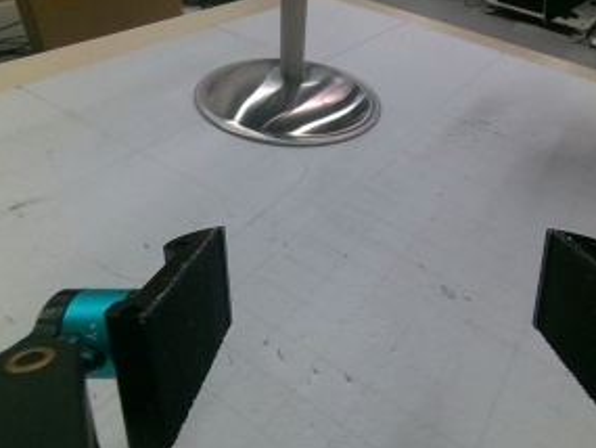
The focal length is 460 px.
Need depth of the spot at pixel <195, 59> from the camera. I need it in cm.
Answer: 42.1
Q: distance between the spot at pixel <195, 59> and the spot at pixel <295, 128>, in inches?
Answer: 5.9
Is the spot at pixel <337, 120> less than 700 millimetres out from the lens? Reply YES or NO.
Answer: YES
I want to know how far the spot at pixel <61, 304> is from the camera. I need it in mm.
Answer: 84
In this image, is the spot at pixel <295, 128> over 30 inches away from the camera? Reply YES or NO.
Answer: NO
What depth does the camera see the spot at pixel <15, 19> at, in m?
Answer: 2.054
